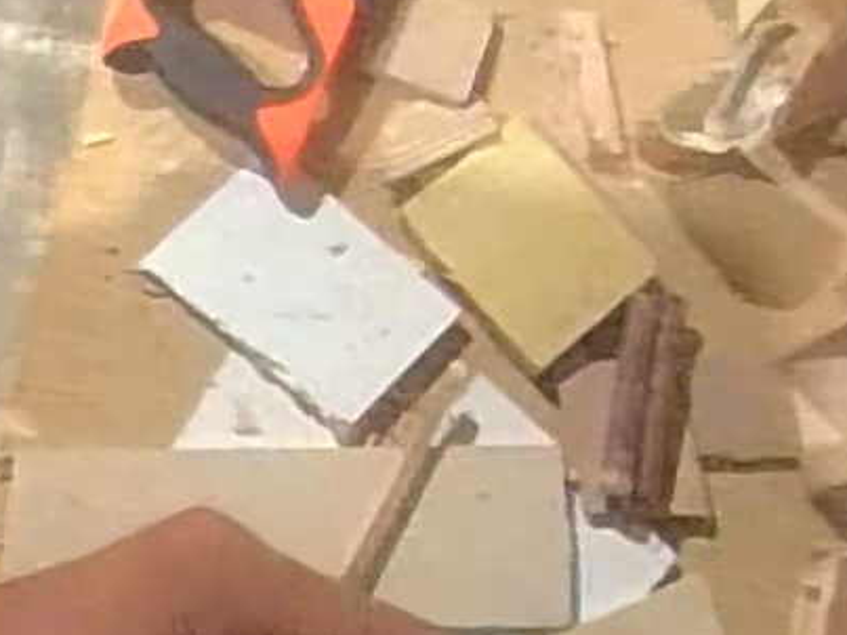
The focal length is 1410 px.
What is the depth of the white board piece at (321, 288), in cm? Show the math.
Opposite edges: (199, 205), (409, 380)
Physical size ≈ 13.3 cm
Size in the image = √((409 - 199)² + (380 - 205)²) = 273 px
Distance = focal length · physical size / size in the image = 1410 · 13.3 / 273 = 68.7 cm
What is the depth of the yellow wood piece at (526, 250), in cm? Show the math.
Opposite edges: (455, 161), (600, 327)
Physical size ≈ 10.8 cm
Size in the image = √((600 - 455)² + (327 - 161)²) = 220 px
Distance = focal length · physical size / size in the image = 1410 · 10.8 / 220 = 69.2 cm
